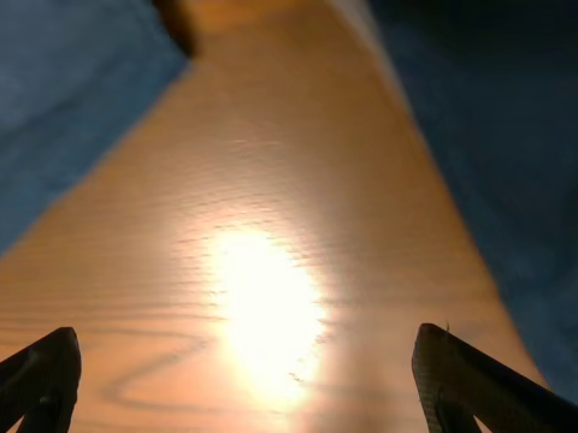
For alignment with the cloth at 10,83, the direction of travel is left.
For the arm to point straight at the cloth at 10,83, its up/down shift in the gripper's own frame is 1.9in up.
The axial distance from the jaws to the cloth at 10,83 is 6.3in.
